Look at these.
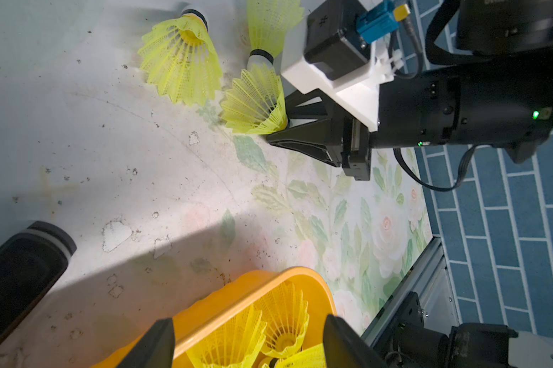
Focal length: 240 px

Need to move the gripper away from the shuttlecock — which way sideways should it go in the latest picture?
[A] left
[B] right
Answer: B
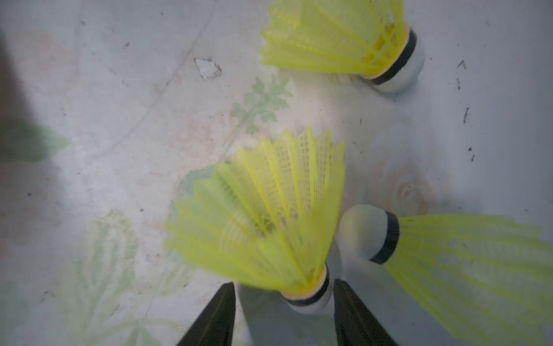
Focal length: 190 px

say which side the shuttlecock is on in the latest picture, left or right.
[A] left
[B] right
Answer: B
